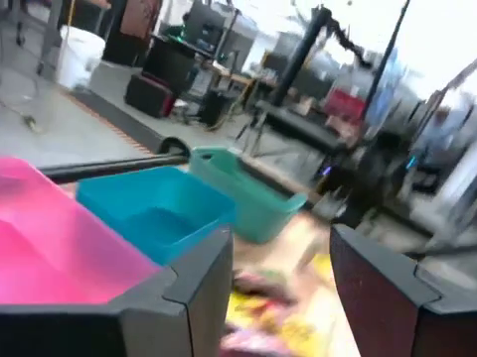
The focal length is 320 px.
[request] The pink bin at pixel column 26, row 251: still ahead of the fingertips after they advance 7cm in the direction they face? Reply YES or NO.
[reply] YES.
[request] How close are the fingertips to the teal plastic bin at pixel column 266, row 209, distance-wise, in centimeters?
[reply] From the end effector fingertips to the teal plastic bin at pixel column 266, row 209 it is 37.8cm.
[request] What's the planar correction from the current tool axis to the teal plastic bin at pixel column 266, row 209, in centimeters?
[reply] The in-plane displacement from the gripper axis to the teal plastic bin at pixel column 266, row 209 amounts to 0.9cm right and 15.1cm down.
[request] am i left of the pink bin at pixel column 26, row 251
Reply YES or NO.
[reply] NO.
